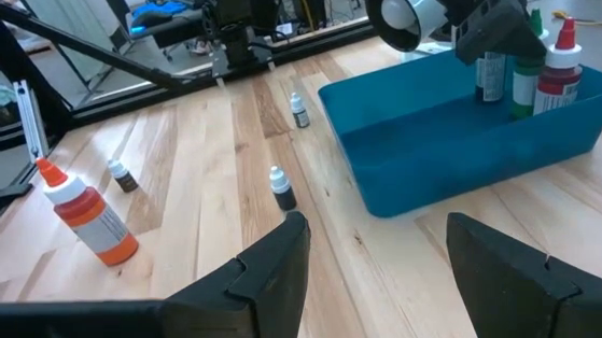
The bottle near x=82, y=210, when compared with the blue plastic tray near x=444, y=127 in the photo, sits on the left.
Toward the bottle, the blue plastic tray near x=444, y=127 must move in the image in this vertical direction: down.
